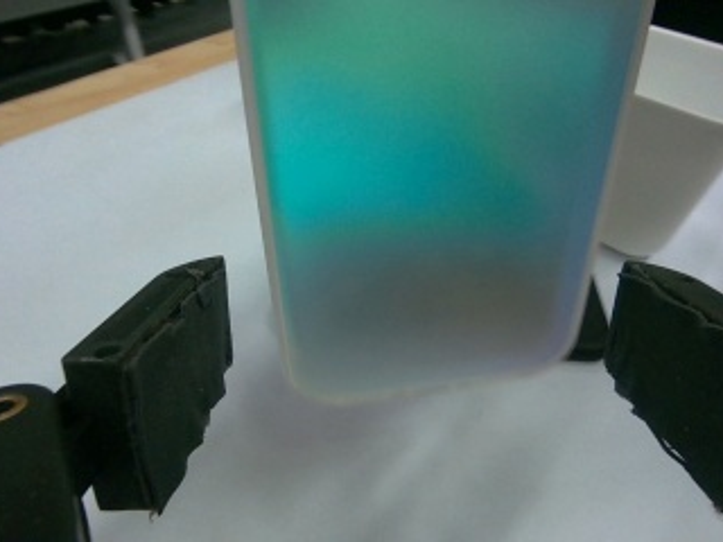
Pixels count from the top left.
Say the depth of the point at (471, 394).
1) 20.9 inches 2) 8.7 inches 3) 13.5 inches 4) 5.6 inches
2) 8.7 inches
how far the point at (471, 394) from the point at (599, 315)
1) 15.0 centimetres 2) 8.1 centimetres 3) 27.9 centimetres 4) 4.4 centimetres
2) 8.1 centimetres
